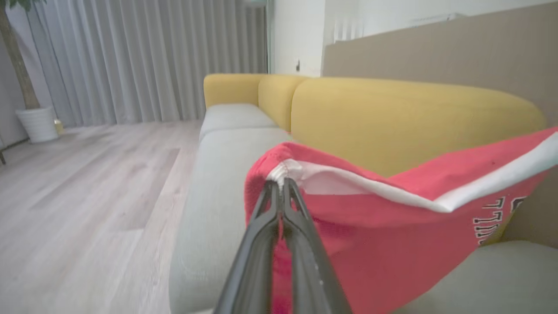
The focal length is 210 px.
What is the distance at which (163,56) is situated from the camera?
2.95m

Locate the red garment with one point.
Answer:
(392,226)

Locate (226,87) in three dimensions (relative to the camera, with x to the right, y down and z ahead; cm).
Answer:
(-61.6, -93.5, 249.4)

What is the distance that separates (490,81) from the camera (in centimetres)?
60.5

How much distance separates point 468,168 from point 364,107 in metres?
0.62

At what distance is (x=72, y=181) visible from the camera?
4.806 feet

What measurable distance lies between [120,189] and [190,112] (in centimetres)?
224.4

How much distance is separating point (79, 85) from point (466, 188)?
4.09 metres

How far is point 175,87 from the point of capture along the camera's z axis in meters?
3.17

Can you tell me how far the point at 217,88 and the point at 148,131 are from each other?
3.617ft

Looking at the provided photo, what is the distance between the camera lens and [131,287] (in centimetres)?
74.4

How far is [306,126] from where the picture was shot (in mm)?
1198

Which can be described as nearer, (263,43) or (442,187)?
(442,187)

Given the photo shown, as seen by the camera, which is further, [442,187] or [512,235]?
[512,235]

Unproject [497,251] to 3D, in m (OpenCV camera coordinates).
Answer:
(0.486, 0.190, 0.446)

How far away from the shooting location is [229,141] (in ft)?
3.70

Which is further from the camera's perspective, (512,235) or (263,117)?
(263,117)

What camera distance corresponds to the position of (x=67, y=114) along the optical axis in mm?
2900
